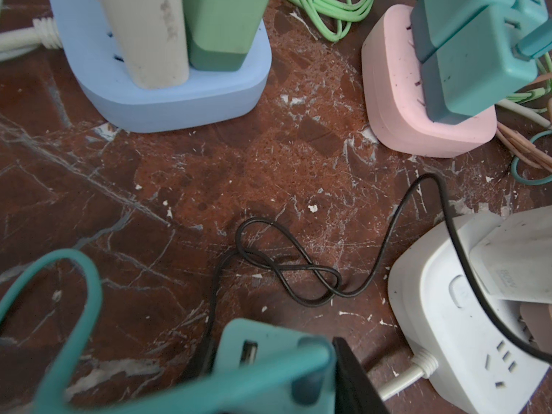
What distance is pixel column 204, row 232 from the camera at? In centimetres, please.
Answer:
Roughly 13.8 centimetres.
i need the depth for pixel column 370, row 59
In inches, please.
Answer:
About 7.2 inches.
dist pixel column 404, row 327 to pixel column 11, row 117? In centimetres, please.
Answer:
Around 24.1 centimetres.
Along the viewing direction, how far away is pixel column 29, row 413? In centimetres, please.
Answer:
The camera is 10.3 centimetres from pixel column 29, row 413.
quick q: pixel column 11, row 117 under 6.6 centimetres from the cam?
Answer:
No.
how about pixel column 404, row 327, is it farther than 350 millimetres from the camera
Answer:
No.
